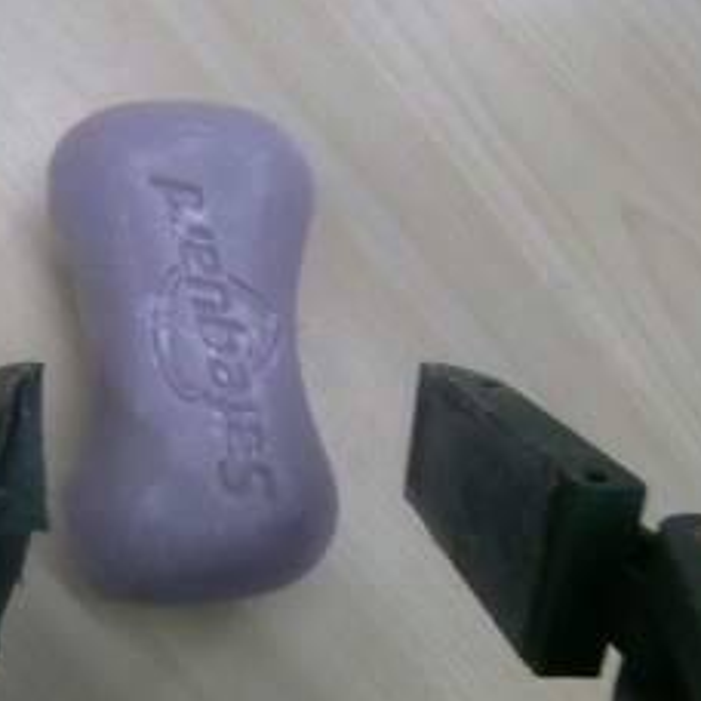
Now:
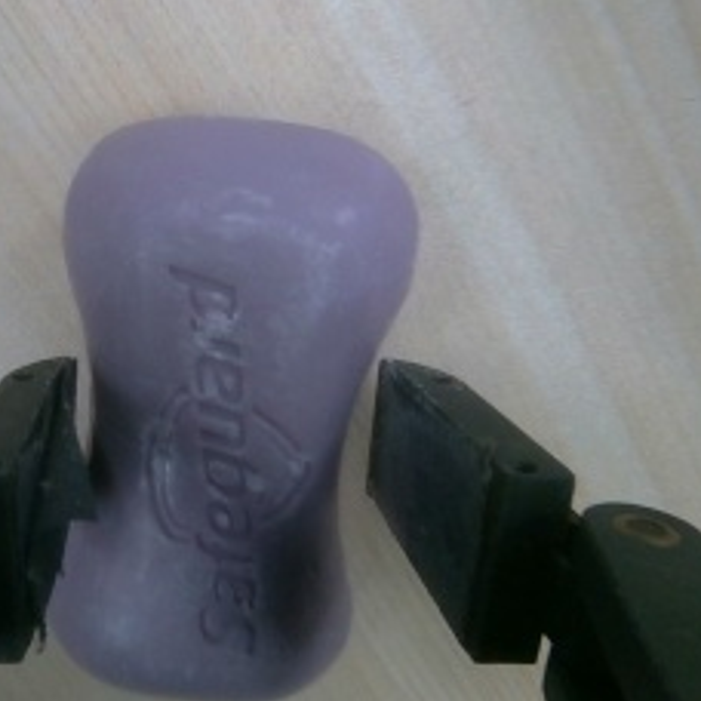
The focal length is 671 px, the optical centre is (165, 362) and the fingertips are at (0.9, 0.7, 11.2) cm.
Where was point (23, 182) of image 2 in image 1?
out of view
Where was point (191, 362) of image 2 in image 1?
[176, 247]
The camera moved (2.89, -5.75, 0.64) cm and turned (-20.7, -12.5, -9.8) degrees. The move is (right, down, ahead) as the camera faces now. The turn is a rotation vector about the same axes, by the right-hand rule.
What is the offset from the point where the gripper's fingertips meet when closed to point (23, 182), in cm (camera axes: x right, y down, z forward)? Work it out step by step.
Match in image 1: out of view, so can't triangulate
Depth by eye ≈ 12.0 cm
Right of the camera = (x − centre x) × depth ÷ focal length = (23 − 165) × 12.0 ÷ 671 = -2.5 cm
Down from the camera = (y − centre y) × depth ÷ focal length = (182 − 362) × 12.0 ÷ 671 = -3.2 cm
Offset = (right, down, depth) − fingertips = (-2.5, -3.2, 12.0) − (0.9, 0.7, 11.2) = (-3.4, -3.9, 0.8) cm
Between the fingers? no
